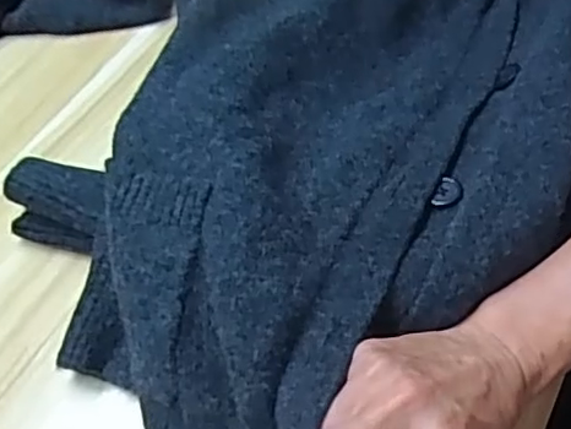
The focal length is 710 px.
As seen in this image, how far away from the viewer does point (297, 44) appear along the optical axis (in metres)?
0.474

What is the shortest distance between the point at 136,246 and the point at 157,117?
3.38 inches

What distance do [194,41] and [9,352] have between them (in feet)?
0.733

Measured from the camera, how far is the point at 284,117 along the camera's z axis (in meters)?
0.448

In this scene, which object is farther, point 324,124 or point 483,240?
point 324,124

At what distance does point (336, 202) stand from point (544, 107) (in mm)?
137

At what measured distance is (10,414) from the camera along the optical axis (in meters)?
0.449

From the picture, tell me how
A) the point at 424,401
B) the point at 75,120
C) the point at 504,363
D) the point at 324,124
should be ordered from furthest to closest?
the point at 75,120 > the point at 324,124 > the point at 504,363 > the point at 424,401

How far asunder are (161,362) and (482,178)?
200mm

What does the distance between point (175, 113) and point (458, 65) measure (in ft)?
0.654

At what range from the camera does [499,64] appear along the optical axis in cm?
48.4

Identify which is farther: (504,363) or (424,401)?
(504,363)

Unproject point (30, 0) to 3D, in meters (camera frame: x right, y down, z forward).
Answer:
(-0.204, -0.177, 0.640)

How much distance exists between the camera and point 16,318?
1.615ft

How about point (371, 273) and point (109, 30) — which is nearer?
point (371, 273)

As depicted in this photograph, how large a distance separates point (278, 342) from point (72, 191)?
0.658ft

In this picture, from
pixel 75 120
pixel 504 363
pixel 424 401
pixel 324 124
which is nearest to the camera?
pixel 424 401

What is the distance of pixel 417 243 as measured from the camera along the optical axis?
396mm

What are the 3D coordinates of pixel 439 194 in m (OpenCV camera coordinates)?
(0.091, -0.012, 0.409)

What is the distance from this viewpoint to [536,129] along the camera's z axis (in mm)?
399

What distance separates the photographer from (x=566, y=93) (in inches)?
16.05

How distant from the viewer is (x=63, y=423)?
438 millimetres

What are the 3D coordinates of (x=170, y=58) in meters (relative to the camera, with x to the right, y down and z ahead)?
(-0.069, -0.099, 0.471)
